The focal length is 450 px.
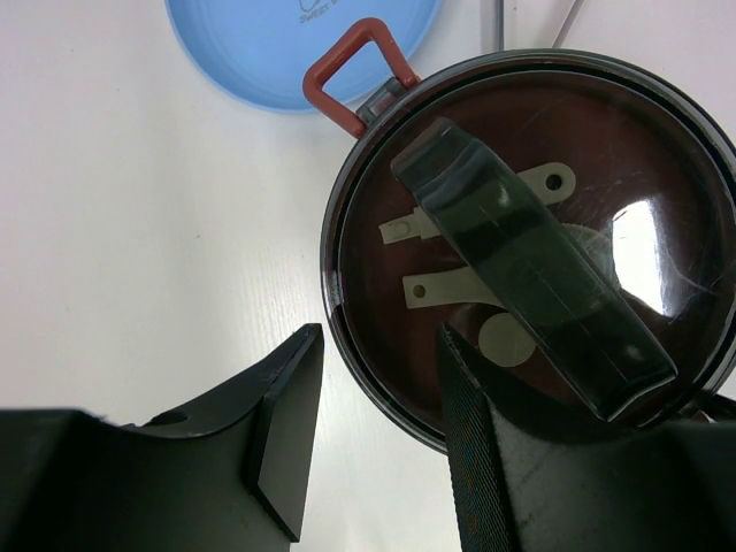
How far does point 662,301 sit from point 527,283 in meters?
0.067

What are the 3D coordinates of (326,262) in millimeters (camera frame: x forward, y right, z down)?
(159, -17, -5)

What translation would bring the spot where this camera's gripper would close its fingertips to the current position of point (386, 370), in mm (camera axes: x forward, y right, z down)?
(21, 4, 16)

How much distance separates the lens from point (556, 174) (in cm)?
15.1

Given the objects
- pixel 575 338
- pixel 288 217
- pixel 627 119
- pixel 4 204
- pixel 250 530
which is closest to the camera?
pixel 250 530

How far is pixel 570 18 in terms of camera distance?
0.300 meters

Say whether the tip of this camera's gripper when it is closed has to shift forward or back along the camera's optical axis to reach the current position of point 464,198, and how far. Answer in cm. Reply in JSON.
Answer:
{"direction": "back", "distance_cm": 3.5}

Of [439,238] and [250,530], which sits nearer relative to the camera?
[250,530]

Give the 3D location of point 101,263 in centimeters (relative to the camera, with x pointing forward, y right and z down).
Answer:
(37.1, -22.7, -1.1)

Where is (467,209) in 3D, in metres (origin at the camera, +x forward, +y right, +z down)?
(0.114, 0.024, -0.017)

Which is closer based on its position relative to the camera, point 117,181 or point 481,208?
point 481,208

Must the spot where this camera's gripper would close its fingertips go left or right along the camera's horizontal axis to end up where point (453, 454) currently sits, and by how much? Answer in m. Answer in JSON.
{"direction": "right", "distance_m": 0.019}

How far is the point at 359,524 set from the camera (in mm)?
362

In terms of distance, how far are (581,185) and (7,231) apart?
450 millimetres

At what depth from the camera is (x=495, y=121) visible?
0.150m

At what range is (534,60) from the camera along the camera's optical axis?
0.143 m

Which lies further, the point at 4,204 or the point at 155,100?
the point at 4,204

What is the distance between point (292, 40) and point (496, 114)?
0.233 meters

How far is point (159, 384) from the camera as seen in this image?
0.375m

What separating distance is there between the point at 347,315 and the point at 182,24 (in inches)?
10.99

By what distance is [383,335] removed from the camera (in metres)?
0.170

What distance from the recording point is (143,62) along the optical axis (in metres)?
0.348

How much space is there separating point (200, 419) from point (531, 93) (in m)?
0.138

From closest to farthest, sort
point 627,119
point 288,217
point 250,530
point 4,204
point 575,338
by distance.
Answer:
point 250,530 < point 575,338 < point 627,119 < point 288,217 < point 4,204

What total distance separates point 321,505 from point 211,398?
0.323m

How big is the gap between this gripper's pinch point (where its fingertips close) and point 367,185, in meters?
0.051

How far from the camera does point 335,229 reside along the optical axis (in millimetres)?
157
